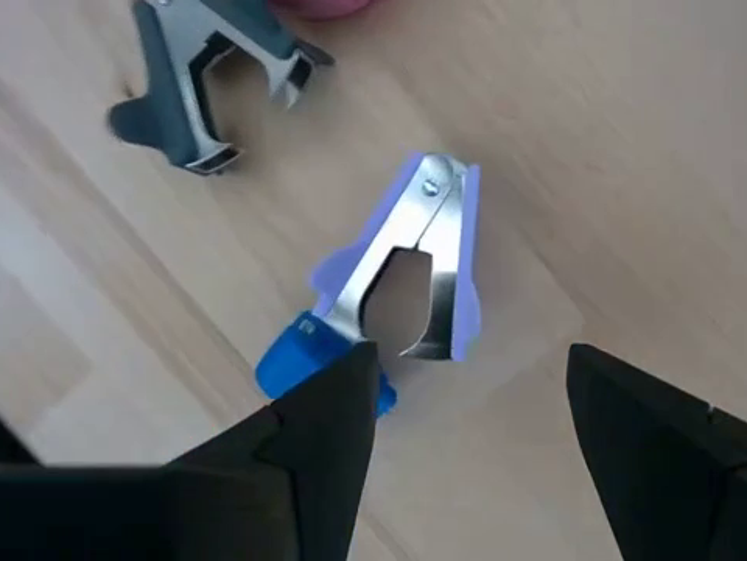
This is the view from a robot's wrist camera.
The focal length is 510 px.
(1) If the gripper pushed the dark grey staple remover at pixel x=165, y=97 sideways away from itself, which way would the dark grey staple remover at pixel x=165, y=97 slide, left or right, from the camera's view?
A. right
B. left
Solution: B. left
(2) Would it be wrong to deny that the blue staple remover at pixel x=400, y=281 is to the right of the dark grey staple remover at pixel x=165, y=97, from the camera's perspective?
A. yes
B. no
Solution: A. yes
